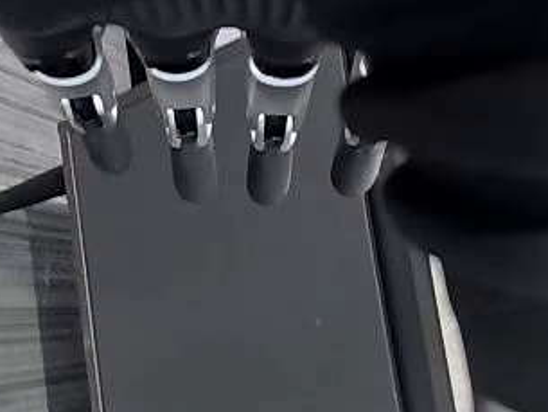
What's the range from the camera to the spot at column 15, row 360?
815 millimeters
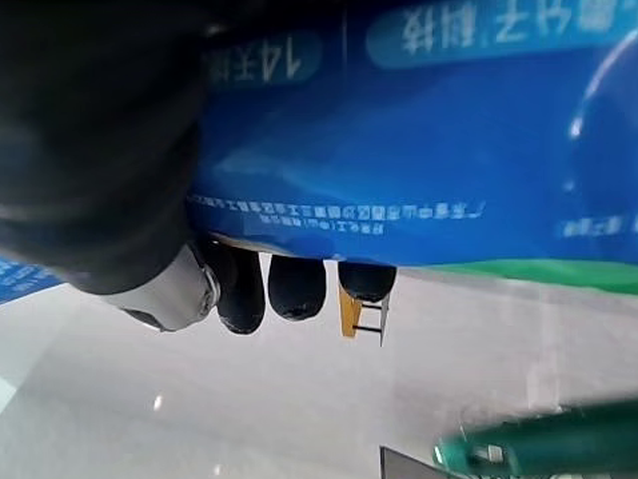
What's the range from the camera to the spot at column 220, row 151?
87 millimeters
